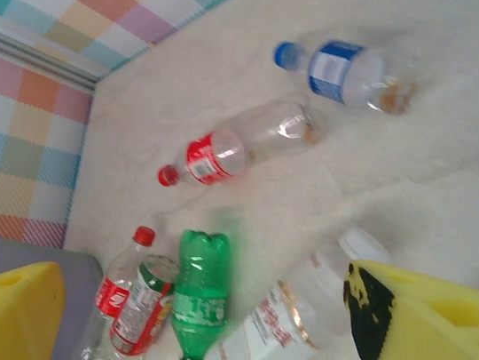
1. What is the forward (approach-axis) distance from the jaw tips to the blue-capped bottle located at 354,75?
238 millimetres
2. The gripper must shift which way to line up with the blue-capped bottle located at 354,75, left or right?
right
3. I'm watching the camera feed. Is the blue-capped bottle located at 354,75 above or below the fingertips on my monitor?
above
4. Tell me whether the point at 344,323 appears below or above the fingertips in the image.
below
